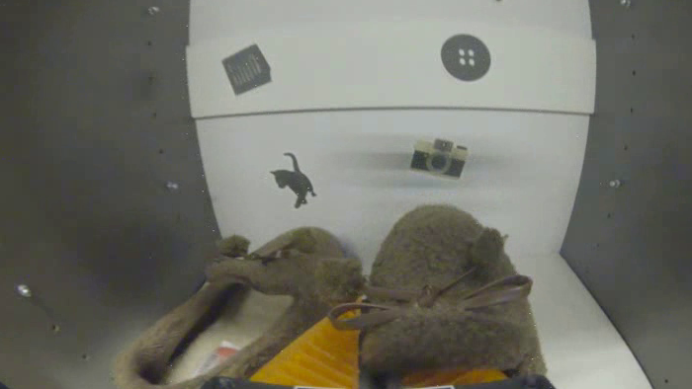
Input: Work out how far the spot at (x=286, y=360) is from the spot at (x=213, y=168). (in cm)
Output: 24.5 cm
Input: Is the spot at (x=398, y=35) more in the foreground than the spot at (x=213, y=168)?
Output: yes
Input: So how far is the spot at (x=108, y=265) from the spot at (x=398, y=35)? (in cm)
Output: 28.8 cm
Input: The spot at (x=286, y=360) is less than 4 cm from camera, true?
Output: no
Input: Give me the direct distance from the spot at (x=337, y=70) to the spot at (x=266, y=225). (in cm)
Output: 17.9 cm
